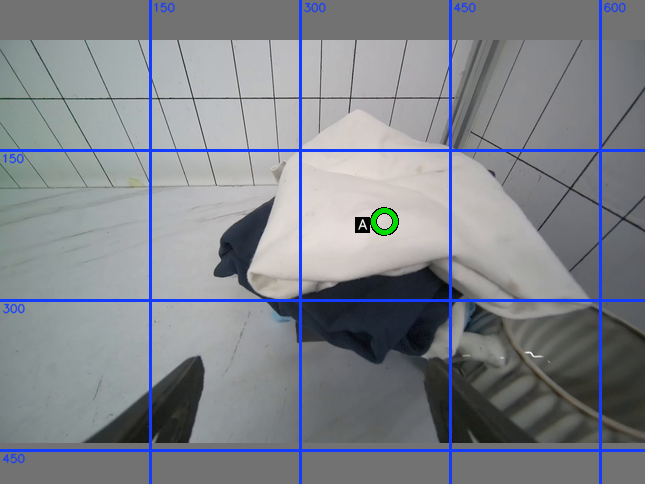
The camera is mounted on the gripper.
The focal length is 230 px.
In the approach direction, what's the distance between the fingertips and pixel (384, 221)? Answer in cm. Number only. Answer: 7.7
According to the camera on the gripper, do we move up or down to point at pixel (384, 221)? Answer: up
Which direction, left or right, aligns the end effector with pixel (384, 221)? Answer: right
